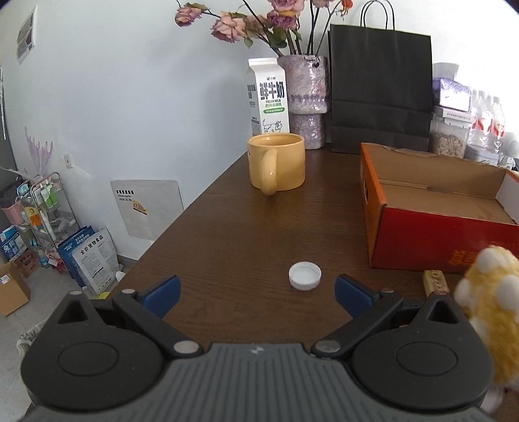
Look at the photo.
Operator: At the same range, which of the yellow mug or the white cap at pixel [303, 274] would return fewer points to a depth camera?
(A) the yellow mug
(B) the white cap
Robot: B
Operator: First claim: the white cap at pixel [303, 274] is nearer the camera than the yellow mug. Second claim: the yellow mug is nearer the camera than the white cap at pixel [303, 274]. Which is true, the first claim or the second claim?
(A) the first claim
(B) the second claim
Robot: A
Operator: If someone subtracted the length of the yellow mug from the length of the white cap at pixel [303, 274] and got a positive number, did they make an error?
(A) yes
(B) no
Robot: A
Operator: If someone viewed this photo upside down, would the white cap at pixel [303, 274] look lower than the yellow mug to them?
(A) yes
(B) no
Robot: B
